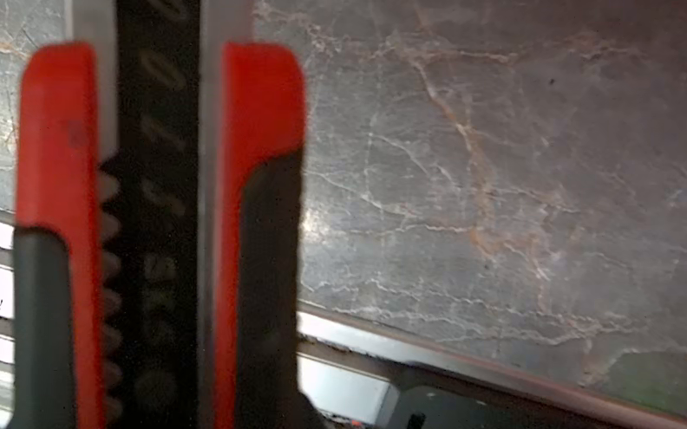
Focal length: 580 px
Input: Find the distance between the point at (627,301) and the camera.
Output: 29.2 centimetres.
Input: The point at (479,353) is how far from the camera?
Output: 29.1 centimetres.
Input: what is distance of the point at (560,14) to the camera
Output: 24.1 centimetres.
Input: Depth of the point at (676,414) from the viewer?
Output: 33.2 centimetres.
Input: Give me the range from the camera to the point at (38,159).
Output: 5.0 centimetres.
